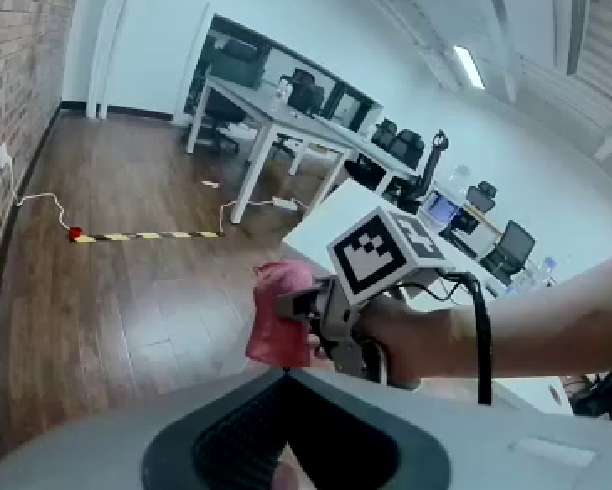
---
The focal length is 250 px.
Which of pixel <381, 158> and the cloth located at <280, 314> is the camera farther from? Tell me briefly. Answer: It would be pixel <381, 158>.
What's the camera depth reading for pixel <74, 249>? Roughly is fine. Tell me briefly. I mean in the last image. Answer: About 92 cm.
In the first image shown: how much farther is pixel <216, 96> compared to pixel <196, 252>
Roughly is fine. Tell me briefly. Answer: Pixel <216, 96> is farther by 90 cm.
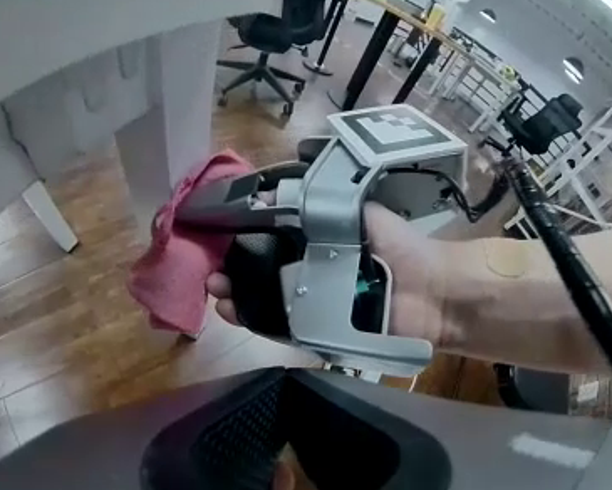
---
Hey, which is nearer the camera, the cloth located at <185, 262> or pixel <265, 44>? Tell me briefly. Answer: The cloth located at <185, 262>, I think.
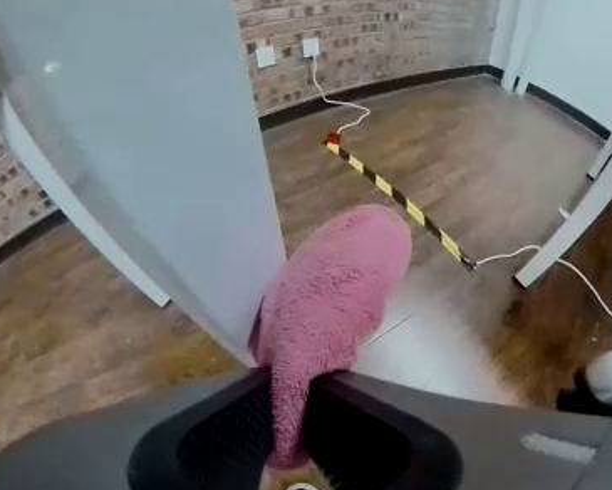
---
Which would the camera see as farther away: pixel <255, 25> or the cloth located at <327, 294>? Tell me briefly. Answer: Pixel <255, 25>, by depth.
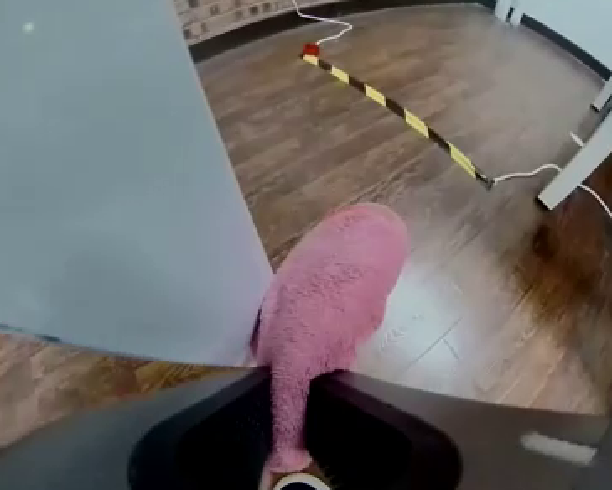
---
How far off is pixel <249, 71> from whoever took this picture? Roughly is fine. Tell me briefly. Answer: Looks like 86 cm.
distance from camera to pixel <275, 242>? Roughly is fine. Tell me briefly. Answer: I'd say 53 cm.
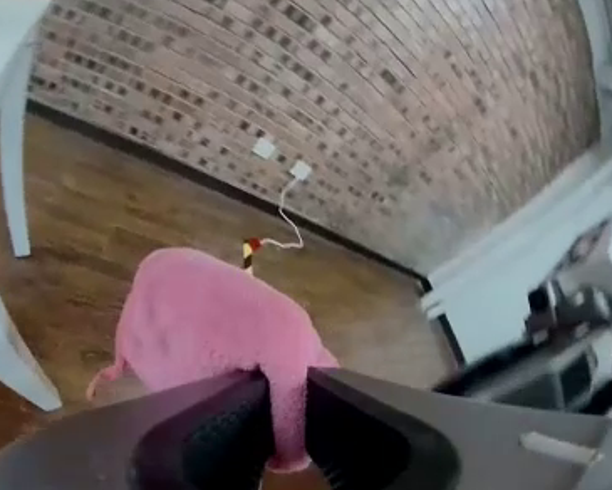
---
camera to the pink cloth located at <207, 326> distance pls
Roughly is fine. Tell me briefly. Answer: Approximately 10 cm.
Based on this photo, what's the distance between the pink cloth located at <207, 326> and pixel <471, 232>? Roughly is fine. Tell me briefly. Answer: It comes to 273 cm.
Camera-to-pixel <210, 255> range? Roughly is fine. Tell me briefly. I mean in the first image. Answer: About 137 cm.
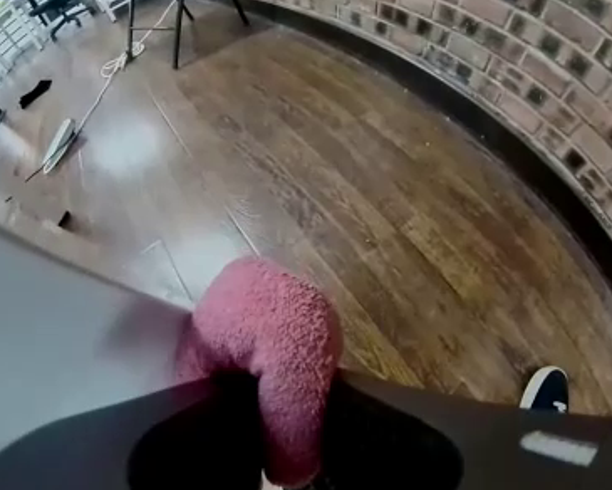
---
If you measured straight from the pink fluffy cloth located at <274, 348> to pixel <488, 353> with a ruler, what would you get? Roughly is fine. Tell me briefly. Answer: Looks like 52 cm.
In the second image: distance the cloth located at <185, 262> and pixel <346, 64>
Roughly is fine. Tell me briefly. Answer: ~298 cm
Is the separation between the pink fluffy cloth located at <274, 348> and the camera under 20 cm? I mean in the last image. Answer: Yes.
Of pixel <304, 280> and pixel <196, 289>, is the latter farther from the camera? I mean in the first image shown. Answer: Yes.
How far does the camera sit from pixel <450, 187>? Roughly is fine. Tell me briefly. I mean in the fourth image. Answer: Pixel <450, 187> sits about 58 cm away.
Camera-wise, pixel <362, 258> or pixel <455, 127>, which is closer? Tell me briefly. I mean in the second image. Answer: pixel <362, 258>
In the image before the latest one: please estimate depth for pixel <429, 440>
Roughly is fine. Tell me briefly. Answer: Looks like 5 cm.
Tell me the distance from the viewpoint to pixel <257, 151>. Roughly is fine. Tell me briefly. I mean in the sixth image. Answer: I'd estimate 62 cm.
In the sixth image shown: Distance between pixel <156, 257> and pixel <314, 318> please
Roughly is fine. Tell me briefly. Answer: I get 55 cm.
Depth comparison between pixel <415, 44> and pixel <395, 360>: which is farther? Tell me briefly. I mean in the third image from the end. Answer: Pixel <415, 44> is the more distant one.
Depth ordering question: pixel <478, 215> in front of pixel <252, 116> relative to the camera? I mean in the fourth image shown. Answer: Yes.
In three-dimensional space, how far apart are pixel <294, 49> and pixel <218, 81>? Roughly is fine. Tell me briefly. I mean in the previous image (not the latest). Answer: My estimate is 37 cm.
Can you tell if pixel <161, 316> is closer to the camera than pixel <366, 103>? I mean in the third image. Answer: Yes.
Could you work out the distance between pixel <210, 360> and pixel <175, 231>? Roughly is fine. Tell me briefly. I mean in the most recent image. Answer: Approximately 53 cm.
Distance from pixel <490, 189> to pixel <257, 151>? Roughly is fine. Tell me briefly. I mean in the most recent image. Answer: Close to 59 cm.
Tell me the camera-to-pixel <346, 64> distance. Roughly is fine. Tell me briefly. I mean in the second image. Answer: About 238 cm from the camera.
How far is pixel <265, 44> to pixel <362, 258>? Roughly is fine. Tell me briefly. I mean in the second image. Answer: Looks like 139 cm.
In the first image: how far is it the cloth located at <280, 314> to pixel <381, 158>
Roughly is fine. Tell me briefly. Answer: Just about 232 cm.
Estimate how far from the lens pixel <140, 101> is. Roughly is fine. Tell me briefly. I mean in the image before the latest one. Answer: It's roughly 96 cm from the lens.
